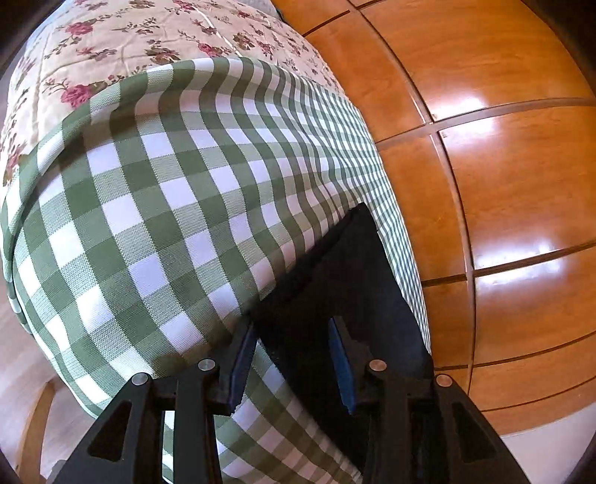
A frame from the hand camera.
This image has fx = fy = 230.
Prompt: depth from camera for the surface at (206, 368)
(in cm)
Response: The surface at (206, 368) sits about 7.2 centimeters away.

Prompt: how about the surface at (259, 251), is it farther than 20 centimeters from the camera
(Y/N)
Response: N.

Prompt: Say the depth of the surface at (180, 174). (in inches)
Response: Around 3.8 inches.

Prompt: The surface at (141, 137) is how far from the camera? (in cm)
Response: Somewhere near 7.9 centimeters.

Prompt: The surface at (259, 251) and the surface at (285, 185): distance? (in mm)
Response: Around 61 millimeters.

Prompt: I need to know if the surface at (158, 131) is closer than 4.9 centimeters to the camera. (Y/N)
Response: N.

